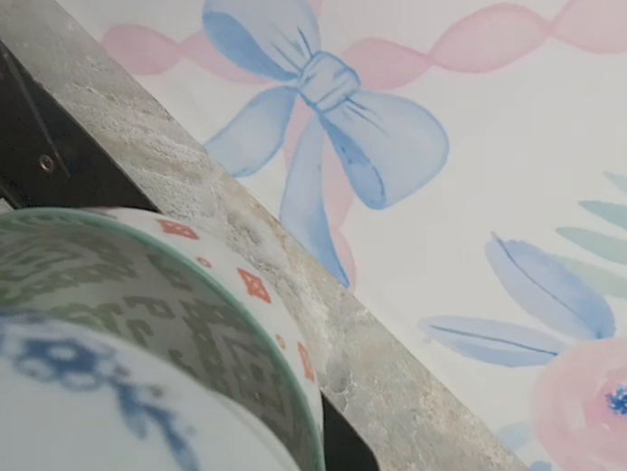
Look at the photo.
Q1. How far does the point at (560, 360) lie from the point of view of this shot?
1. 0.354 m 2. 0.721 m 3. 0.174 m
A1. 1.

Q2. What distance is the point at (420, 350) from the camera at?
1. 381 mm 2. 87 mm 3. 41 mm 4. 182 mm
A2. 1.

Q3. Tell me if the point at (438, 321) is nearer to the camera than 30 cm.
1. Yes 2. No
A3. 2.

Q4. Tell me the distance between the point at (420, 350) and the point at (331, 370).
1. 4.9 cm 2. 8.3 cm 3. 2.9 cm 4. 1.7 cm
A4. 2.

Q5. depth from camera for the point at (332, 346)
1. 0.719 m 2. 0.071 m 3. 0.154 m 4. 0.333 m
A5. 4.

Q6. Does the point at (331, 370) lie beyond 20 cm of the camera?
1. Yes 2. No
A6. 1.

